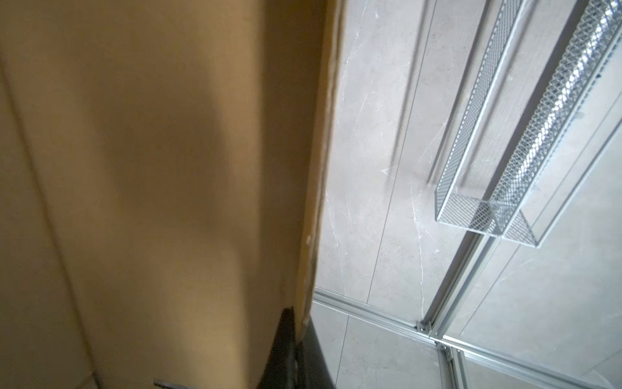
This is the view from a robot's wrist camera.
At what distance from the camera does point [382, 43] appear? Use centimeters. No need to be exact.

37 cm

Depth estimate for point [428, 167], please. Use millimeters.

430 mm

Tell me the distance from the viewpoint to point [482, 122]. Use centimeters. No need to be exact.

37 cm

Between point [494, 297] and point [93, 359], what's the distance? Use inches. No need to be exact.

28 in

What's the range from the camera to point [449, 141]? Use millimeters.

396 mm

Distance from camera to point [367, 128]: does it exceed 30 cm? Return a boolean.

true

